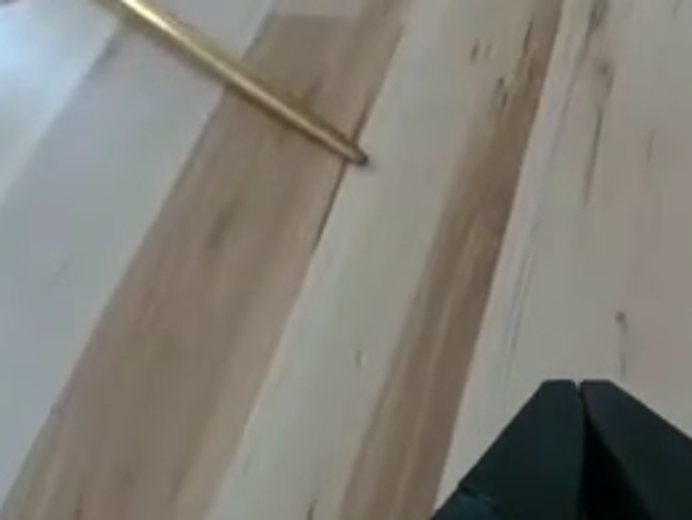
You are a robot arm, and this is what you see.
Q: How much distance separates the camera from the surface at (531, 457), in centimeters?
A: Around 7.9 centimeters.
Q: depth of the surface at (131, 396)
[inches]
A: Around 7.8 inches.
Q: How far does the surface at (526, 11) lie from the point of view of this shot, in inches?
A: Around 9.9 inches.
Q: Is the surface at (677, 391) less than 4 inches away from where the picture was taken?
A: No.
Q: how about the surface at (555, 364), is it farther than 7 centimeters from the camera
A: Yes.
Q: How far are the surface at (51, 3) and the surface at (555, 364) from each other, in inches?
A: Around 7.9 inches.
